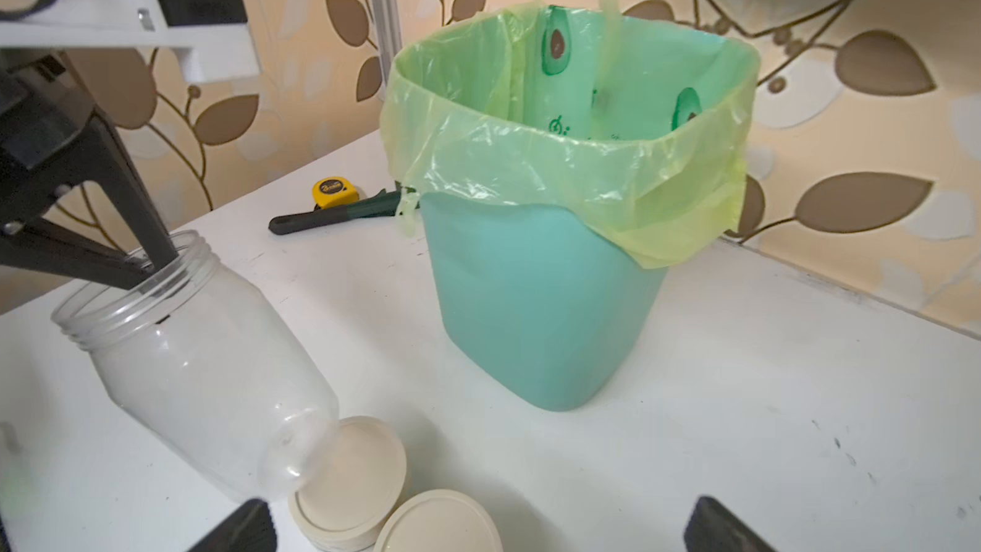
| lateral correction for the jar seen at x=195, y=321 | 138 millimeters left |
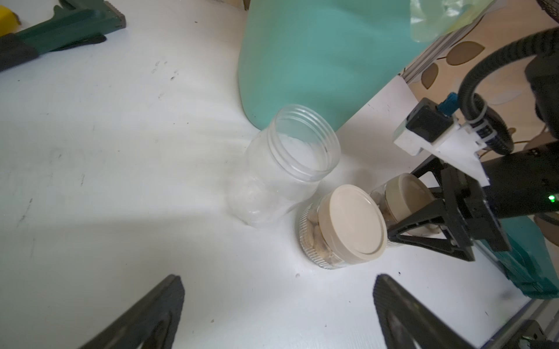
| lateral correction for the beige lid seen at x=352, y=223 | 78 millimeters right |
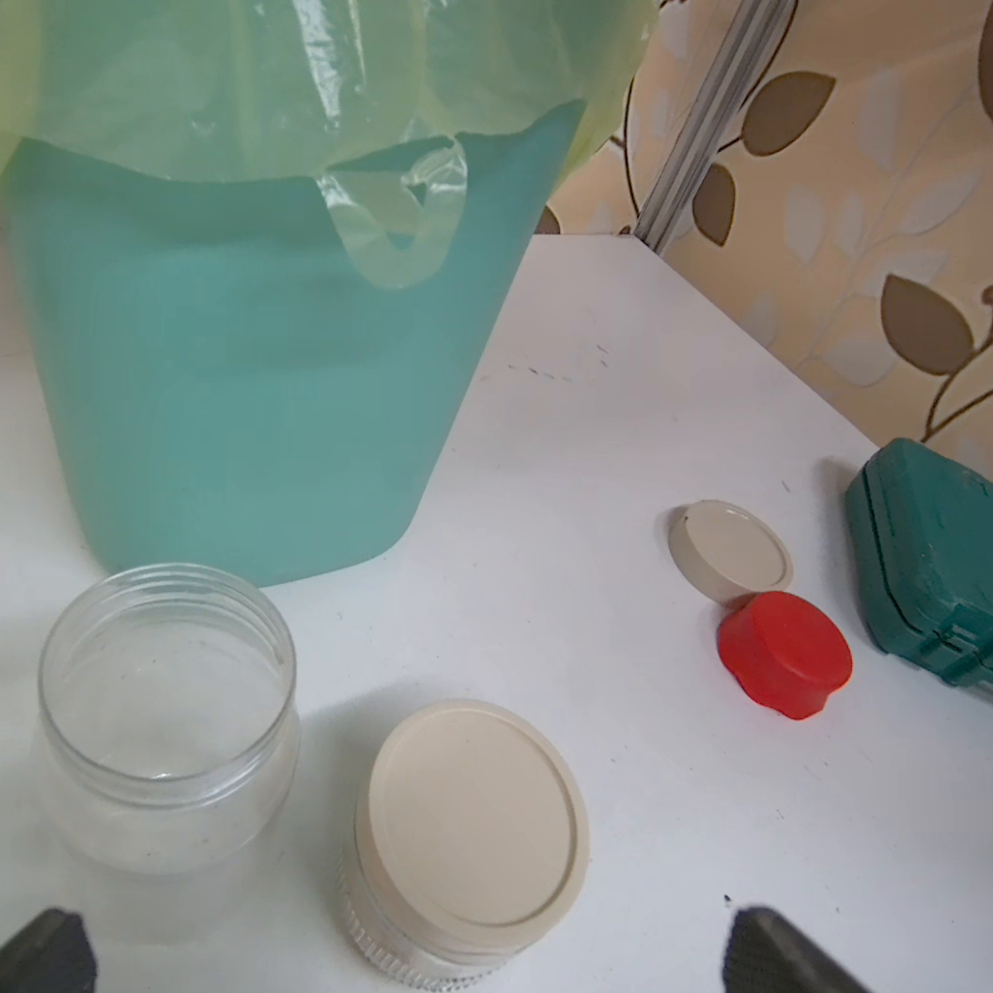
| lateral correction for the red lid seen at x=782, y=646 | 215 millimeters right |
